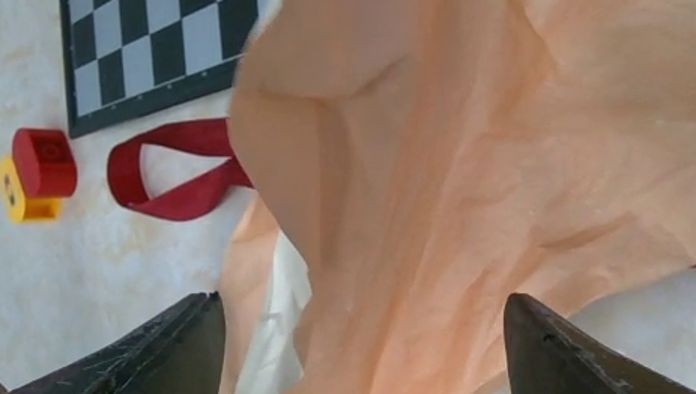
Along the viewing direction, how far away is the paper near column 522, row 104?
Maybe 241 mm.
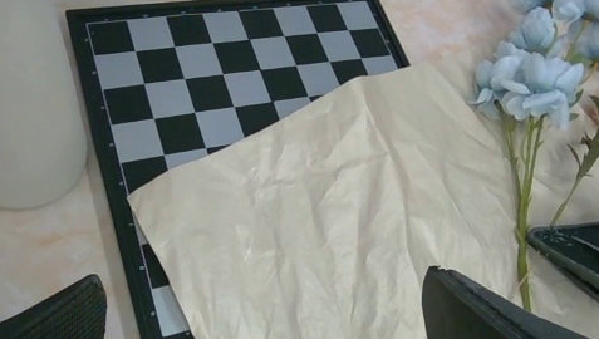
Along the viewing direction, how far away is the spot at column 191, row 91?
Maybe 478 mm.
